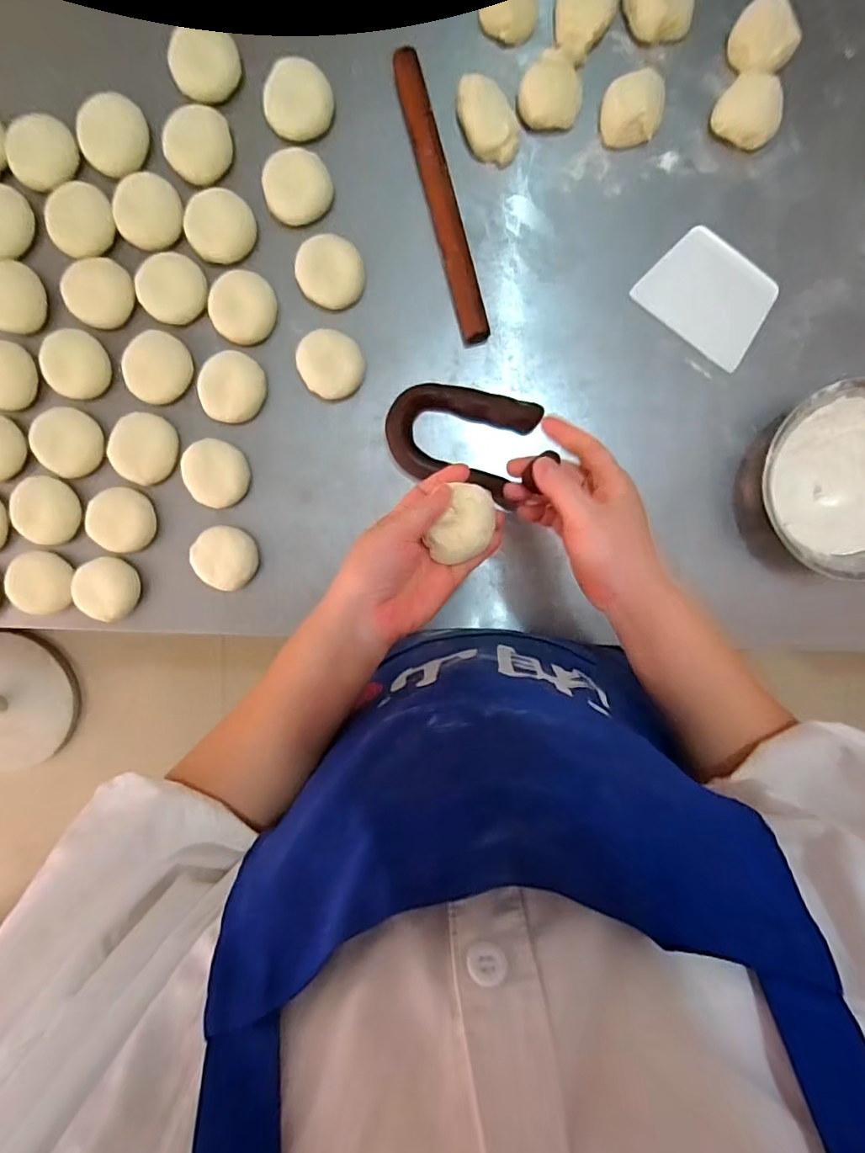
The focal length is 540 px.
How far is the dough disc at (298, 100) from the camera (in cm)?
53.7
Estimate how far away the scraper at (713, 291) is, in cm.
55.5
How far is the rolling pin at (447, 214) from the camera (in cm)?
53.8
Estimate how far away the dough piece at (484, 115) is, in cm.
52.9
